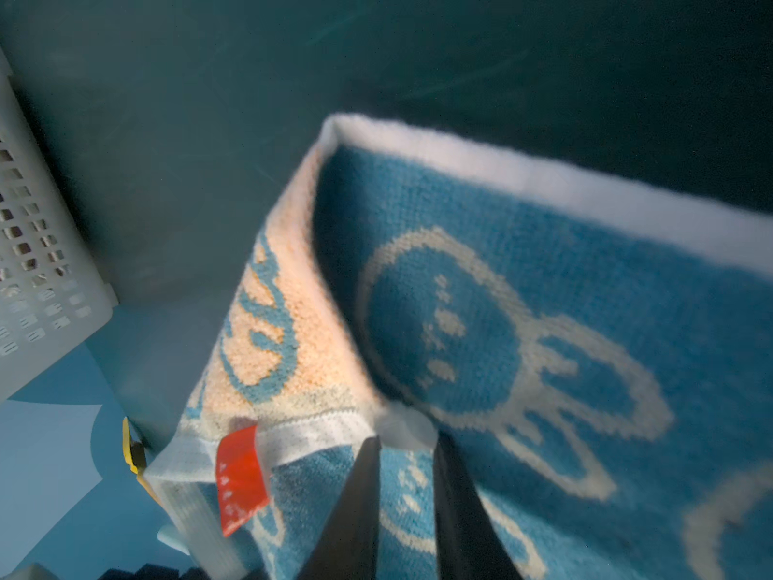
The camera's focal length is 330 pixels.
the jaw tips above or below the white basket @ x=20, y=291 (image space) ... Below.
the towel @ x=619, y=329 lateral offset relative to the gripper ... 3.7 cm to the right.
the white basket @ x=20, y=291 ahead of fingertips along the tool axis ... 12.0 cm.
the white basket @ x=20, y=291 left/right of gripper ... Left.
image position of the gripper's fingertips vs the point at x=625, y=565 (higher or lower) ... Higher.
